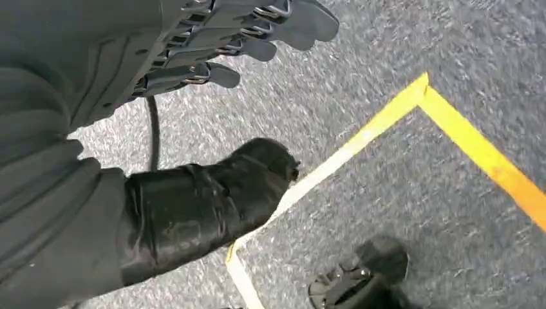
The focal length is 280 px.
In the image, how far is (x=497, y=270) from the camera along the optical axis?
1.036 ft

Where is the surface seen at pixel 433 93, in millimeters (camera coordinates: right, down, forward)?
(196, -76, 339)

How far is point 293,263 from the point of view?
0.38 metres

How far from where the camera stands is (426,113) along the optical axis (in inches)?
13.44

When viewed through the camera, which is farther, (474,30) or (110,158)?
(110,158)

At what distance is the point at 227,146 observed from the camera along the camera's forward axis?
406mm

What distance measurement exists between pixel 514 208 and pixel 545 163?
6.0cm

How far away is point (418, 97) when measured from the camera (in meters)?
0.34

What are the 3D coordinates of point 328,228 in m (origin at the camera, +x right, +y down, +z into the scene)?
(0.074, 0.097, 0.370)

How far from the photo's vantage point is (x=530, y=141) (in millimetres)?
312

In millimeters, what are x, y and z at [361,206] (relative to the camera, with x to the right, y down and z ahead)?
(115, 65, 359)

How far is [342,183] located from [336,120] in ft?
0.27

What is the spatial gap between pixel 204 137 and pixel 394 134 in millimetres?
262

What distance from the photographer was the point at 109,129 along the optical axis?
1.517ft

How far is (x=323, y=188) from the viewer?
373 mm

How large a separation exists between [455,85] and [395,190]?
0.475 feet

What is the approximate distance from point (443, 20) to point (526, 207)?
235mm

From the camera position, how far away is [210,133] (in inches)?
16.23

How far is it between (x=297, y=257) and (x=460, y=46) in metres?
0.34
